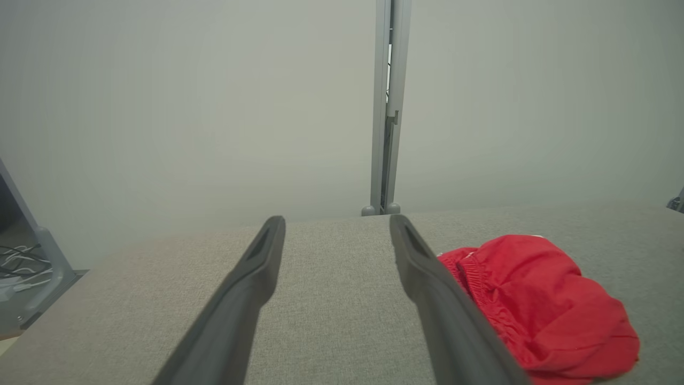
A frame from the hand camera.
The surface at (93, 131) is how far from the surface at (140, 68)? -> 21.0 centimetres
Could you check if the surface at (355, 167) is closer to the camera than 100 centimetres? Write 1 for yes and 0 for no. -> 1
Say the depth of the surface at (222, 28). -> 54.6 centimetres
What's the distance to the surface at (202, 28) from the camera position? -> 54.3 centimetres
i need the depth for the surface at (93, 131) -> 61.8 centimetres
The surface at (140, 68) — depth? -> 56.6 centimetres
